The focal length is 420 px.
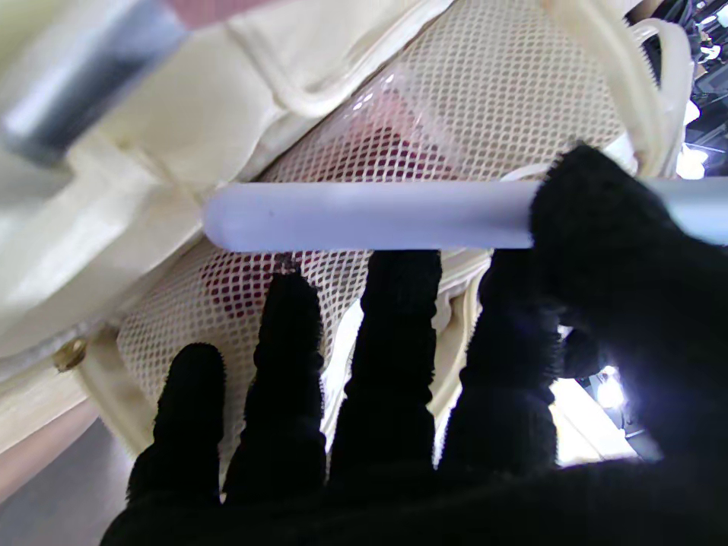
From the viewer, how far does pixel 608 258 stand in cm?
6.4

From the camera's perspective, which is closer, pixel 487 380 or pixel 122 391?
pixel 487 380

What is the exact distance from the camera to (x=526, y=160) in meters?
0.144

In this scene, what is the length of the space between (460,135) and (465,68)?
0.024 metres

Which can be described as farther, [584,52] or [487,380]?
[584,52]

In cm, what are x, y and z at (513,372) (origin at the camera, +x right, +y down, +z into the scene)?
(3.7, 2.5, 10.4)

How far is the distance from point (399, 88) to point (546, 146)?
54mm

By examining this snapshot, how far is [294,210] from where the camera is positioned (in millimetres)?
90

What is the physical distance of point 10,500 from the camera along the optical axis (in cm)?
29.8

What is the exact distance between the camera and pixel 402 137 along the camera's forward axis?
0.461 feet

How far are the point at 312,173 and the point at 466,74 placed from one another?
0.063 meters

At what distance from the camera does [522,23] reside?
15.0 centimetres

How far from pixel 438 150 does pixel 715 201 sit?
7.5 centimetres

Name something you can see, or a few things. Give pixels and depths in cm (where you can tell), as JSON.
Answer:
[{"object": "mesh pocket", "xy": [467, 115]}, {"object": "pale brush handle", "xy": [367, 217], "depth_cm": 9.2}]

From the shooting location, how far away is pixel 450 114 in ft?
0.469

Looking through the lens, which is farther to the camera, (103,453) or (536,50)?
(103,453)

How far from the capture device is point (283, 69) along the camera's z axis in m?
0.101

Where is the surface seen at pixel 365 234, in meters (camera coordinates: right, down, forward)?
(0.000, -0.009, 0.093)
